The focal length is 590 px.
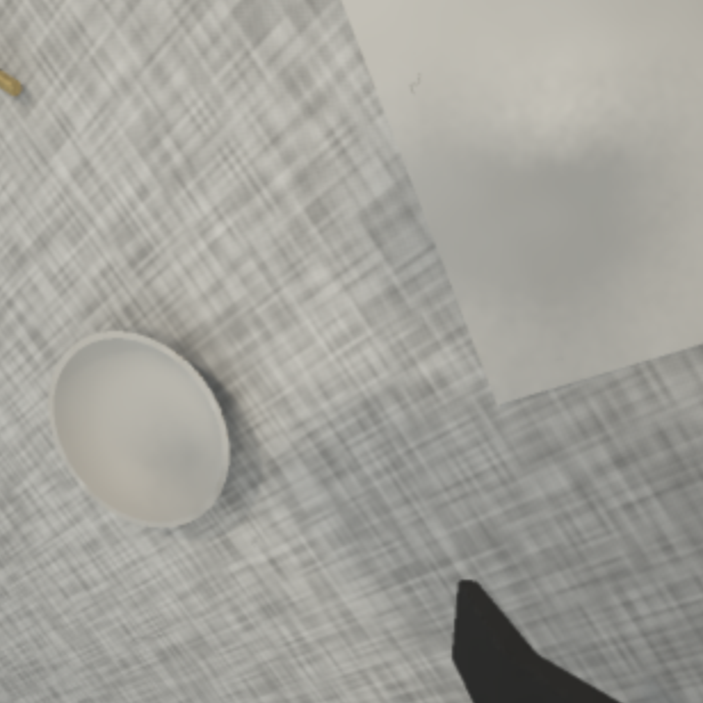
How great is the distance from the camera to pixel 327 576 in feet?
0.87

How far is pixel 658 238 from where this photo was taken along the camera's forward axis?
20.1 cm

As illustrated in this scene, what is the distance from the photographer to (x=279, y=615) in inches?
11.01

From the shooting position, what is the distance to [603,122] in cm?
19.7

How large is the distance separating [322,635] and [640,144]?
9.28 inches

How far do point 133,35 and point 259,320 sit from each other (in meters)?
0.12

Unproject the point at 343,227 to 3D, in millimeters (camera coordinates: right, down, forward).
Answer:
(-4, -45, 226)

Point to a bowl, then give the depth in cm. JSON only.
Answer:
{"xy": [138, 430], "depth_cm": 26.9}

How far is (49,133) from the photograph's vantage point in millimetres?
247

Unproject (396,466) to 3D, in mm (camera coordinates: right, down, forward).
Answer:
(17, 48, 244)

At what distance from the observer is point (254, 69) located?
0.722 ft

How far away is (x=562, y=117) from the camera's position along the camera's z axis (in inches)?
7.85

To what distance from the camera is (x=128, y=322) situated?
0.26 metres
